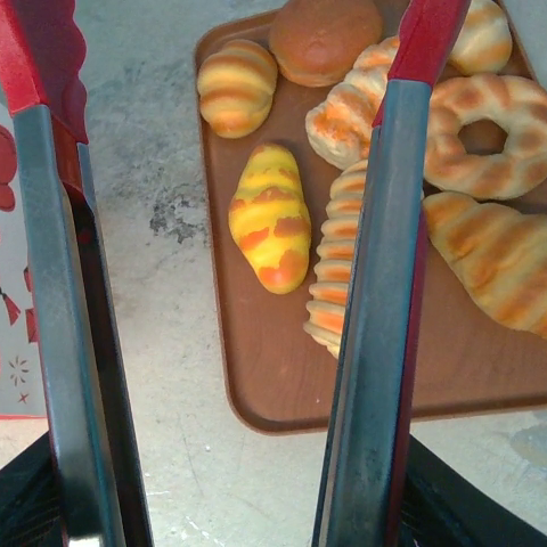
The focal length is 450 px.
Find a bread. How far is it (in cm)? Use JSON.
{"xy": [236, 79], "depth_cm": 37.1}
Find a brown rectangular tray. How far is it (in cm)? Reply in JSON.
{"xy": [480, 365], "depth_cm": 29.9}
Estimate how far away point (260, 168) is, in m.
0.35
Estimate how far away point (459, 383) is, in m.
0.30
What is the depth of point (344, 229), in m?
0.31
